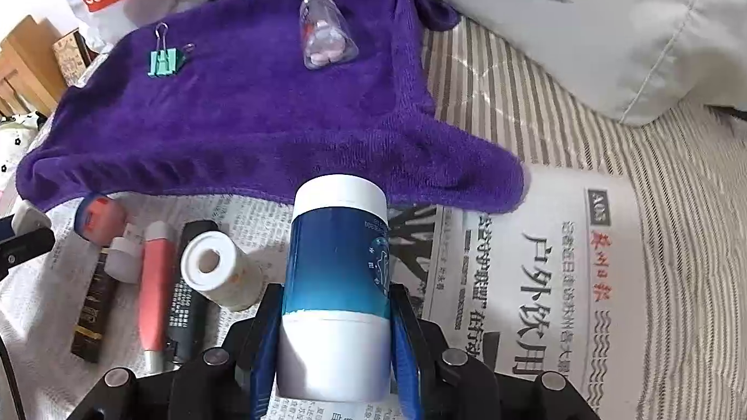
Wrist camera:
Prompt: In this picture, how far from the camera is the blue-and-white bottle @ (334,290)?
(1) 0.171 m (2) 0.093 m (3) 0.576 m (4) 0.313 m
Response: 2

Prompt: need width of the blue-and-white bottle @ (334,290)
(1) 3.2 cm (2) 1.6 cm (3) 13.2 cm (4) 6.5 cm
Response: 1

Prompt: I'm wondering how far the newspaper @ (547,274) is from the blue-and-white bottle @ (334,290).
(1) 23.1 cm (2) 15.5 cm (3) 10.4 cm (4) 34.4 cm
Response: 3

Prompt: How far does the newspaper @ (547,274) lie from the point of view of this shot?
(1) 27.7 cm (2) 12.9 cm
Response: 2

